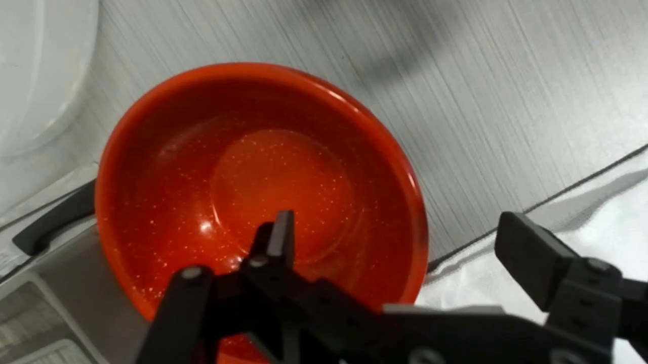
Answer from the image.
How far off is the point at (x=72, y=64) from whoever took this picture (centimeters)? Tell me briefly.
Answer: The point at (x=72, y=64) is at a depth of 22.3 centimeters.
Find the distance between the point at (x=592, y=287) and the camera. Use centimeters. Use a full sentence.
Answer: Measured from the camera, the point at (x=592, y=287) is 10.1 centimeters away.
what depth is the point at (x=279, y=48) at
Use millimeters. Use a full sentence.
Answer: From the viewpoint of this photo, the point at (x=279, y=48) is 202 millimeters away.
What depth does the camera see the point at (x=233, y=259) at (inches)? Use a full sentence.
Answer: Measured from the camera, the point at (x=233, y=259) is 9.1 inches away.
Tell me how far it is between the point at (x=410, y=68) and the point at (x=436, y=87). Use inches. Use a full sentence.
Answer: In the real scene, the point at (x=410, y=68) and the point at (x=436, y=87) are separated by 0.6 inches, point to point.
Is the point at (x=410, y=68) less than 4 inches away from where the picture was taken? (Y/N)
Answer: N
